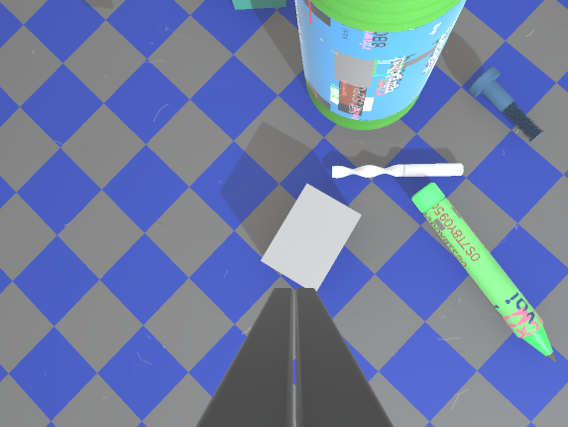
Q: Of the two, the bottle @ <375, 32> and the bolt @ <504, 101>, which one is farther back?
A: the bolt
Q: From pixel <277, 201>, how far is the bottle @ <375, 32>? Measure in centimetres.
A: 10.9 centimetres
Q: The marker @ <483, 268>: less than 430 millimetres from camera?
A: yes
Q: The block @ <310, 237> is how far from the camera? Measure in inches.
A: 8.3 inches
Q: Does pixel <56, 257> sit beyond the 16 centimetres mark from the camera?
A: yes
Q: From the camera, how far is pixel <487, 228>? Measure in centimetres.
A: 22.5 centimetres
